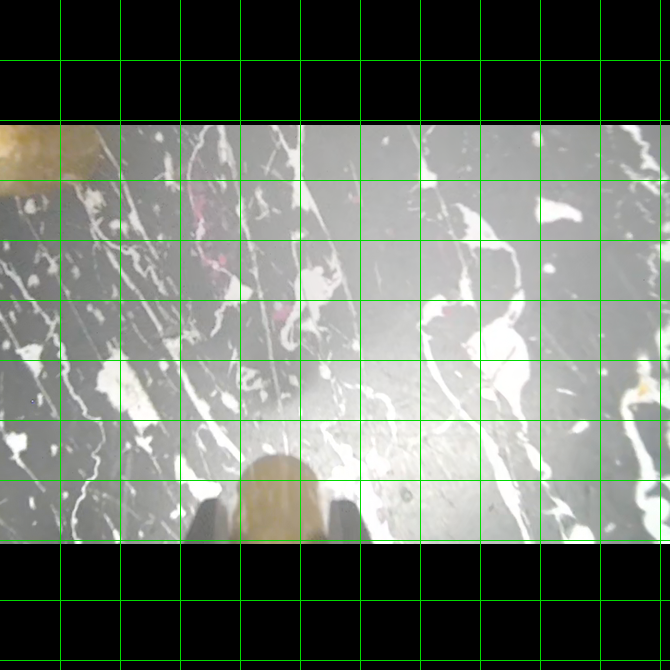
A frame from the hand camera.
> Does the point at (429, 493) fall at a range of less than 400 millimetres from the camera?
yes
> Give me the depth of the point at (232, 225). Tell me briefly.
Depth: 125 millimetres.
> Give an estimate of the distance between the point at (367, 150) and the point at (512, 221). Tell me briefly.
Just about 38 millimetres.
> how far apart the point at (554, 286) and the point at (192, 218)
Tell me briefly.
roughly 88 millimetres
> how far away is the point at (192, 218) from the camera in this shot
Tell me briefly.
It's 124 millimetres away.
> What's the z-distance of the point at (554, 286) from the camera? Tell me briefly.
I'd estimate 136 millimetres.
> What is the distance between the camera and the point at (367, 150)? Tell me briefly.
Looks like 122 millimetres.
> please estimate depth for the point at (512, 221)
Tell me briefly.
It's about 130 millimetres away.
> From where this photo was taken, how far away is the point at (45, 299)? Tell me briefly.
Roughly 128 millimetres from the viewpoint.
